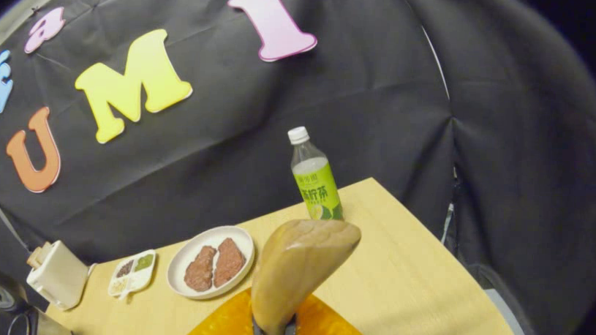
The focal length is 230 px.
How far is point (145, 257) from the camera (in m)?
0.54
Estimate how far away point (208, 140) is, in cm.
60.2
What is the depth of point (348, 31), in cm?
48.1
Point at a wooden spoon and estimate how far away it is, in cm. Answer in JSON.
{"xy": [296, 270], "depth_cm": 8.1}
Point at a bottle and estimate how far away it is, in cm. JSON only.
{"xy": [317, 179], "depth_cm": 35.5}
